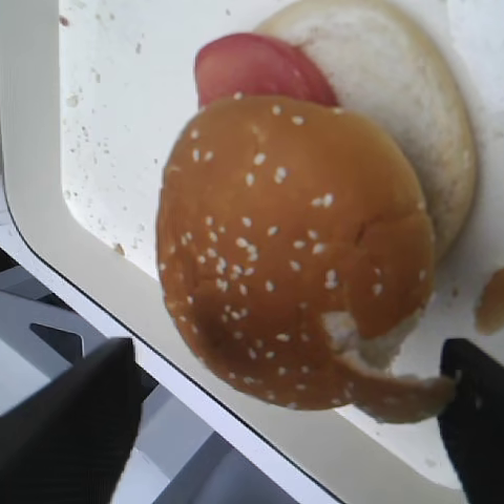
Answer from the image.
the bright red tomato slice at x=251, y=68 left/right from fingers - Left 10 mm
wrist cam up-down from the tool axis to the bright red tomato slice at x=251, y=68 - Up 65 mm
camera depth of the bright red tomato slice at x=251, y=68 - 142 mm
